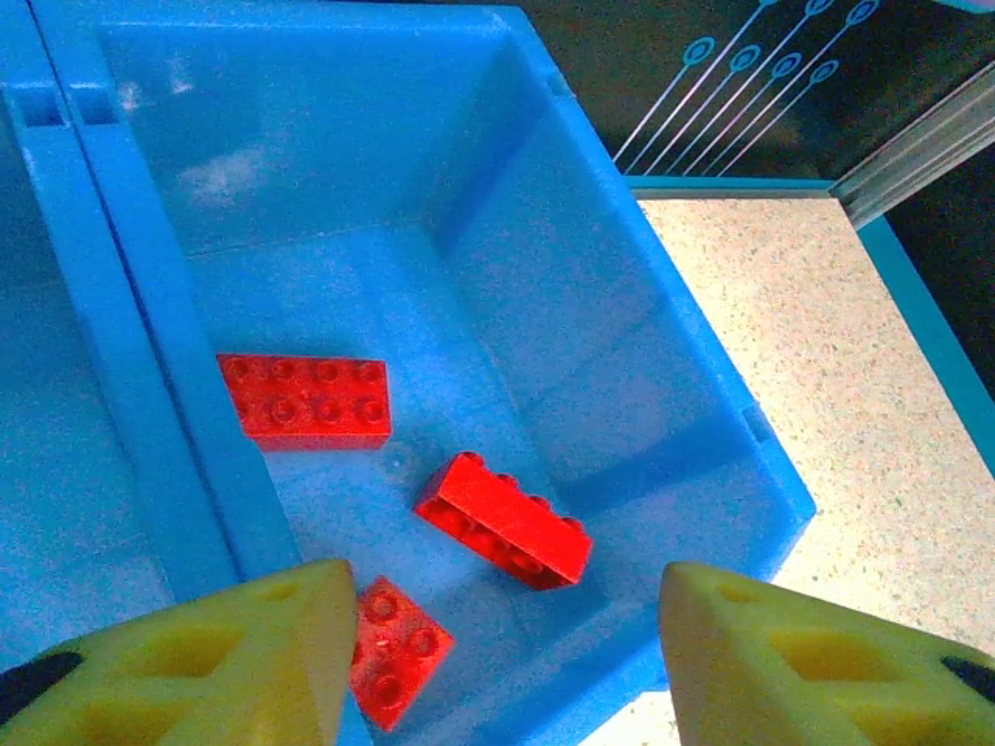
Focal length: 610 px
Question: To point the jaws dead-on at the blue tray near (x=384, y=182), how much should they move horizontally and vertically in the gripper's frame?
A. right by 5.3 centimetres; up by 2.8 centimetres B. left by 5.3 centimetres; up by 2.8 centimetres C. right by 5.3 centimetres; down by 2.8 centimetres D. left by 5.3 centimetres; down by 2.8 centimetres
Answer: B. left by 5.3 centimetres; up by 2.8 centimetres

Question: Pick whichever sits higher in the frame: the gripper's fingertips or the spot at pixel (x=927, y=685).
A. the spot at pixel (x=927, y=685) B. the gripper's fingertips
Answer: B. the gripper's fingertips

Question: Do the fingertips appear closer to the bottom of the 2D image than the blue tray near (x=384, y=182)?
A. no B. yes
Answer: B. yes

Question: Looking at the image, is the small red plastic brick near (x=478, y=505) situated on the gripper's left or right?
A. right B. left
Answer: B. left

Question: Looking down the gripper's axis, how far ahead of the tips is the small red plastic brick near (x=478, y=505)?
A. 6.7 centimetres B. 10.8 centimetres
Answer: B. 10.8 centimetres

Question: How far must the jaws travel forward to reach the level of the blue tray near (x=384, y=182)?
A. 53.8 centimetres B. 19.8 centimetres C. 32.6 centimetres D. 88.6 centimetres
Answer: B. 19.8 centimetres

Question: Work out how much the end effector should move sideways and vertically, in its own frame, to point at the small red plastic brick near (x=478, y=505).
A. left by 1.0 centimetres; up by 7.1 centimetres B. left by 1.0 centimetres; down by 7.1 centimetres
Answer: B. left by 1.0 centimetres; down by 7.1 centimetres

